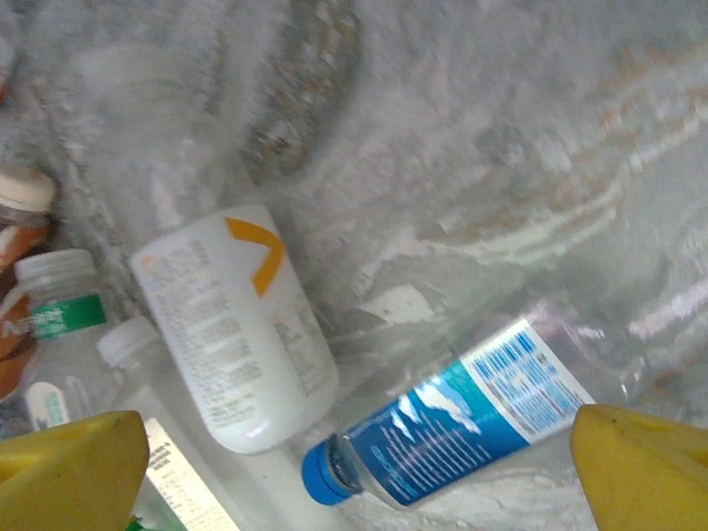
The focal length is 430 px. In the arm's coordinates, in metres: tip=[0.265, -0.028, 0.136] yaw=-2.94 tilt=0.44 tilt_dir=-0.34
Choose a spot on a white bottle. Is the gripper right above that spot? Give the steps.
White bottle: at (239, 332)
Spot straight below the gripper: (454, 286)
Error right in the picture ≈ -0.075 m
Error up in the picture ≈ -0.009 m
Picture right, in the arm's axes = (cos(yaw), sin(yaw)) = (cos(-2.94), sin(-2.94)) = (-0.980, -0.200)
Picture up, in the arm's axes = (-sin(yaw), cos(yaw)) = (0.200, -0.980)
Move = error right × picture right + error up × picture up = -0.075 × (-0.980, -0.200) + (-0.009) × (0.200, -0.980) = (0.072, 0.024) m
Target = tip + move = (0.265, -0.028) + (0.072, 0.024) = (0.337, -0.004) m
Length of the move = √(0.072² + 0.024²) = 0.076 m
Lined up (within 0.02 m)? 0.076 ≥ 0.02, so no
